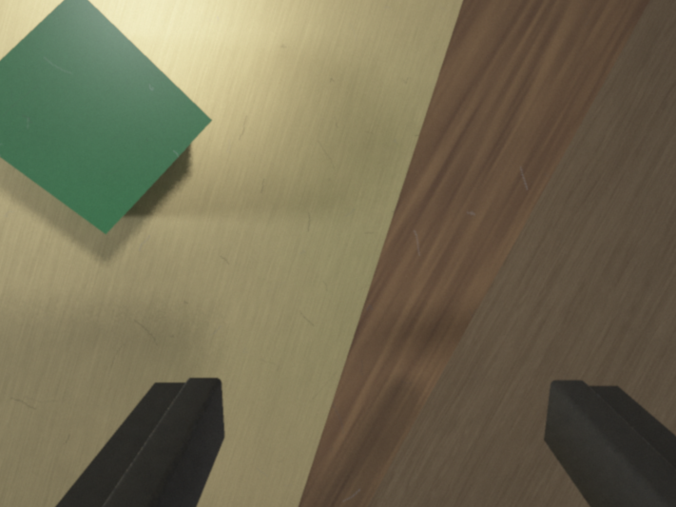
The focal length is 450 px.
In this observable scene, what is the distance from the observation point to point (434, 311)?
0.181 m

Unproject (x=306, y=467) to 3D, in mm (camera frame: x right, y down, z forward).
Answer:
(-12, 79, 168)

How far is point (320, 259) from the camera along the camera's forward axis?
155 mm

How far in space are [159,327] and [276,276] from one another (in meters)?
0.039

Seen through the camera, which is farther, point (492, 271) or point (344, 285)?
point (492, 271)

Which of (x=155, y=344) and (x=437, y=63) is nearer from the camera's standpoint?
(x=155, y=344)

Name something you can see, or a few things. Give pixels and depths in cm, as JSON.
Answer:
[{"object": "block", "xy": [89, 113], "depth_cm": 9.0}]

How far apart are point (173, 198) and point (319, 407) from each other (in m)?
0.090

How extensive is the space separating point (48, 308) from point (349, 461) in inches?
4.66

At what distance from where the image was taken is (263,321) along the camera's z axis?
0.492 feet

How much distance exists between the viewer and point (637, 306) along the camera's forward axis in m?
1.417

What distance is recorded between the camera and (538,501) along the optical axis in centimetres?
138.4

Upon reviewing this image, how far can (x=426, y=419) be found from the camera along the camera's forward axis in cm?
112.7

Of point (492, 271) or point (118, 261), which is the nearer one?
point (118, 261)

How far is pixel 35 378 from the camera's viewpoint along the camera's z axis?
0.408 feet

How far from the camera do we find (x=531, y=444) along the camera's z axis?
132.0 centimetres

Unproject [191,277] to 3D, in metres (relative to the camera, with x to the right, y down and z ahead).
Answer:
(-0.044, 0.007, 0.137)

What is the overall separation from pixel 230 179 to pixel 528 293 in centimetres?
119.5
